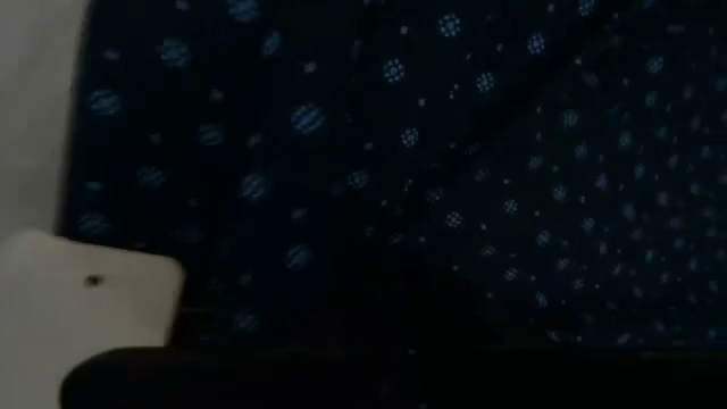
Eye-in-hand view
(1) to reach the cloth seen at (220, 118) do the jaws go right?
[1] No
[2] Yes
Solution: 1
